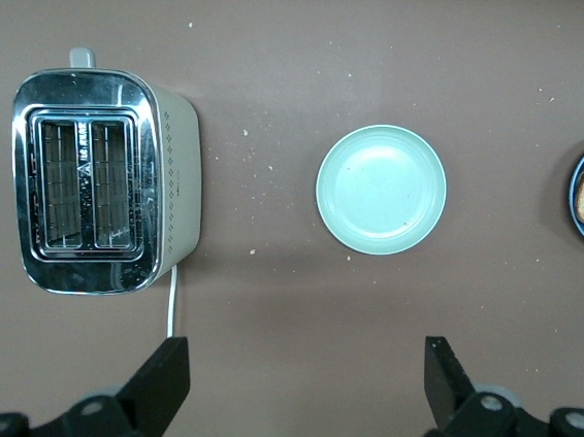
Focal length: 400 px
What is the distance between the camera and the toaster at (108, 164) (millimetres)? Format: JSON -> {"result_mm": 459}
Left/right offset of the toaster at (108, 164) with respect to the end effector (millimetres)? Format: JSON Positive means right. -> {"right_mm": -250}
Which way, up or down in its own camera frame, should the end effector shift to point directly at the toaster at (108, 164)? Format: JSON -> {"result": "up"}
